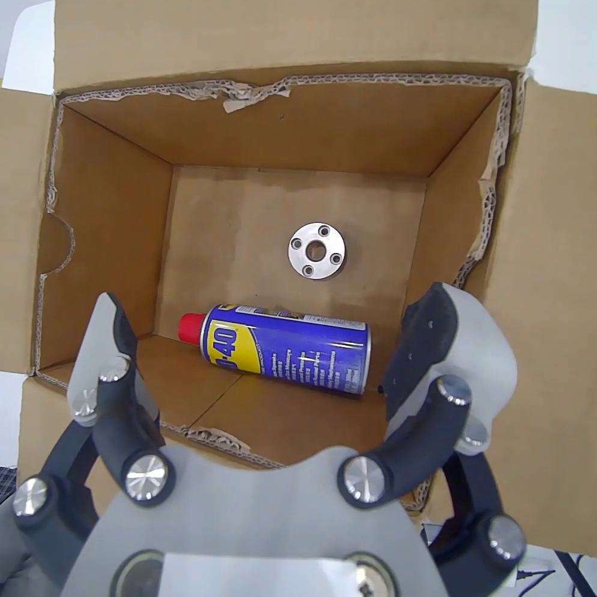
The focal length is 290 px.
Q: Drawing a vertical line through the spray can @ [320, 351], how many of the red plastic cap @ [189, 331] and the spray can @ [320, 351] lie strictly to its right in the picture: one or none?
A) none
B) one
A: A
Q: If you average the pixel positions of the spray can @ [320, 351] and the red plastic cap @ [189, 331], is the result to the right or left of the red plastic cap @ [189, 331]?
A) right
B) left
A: A
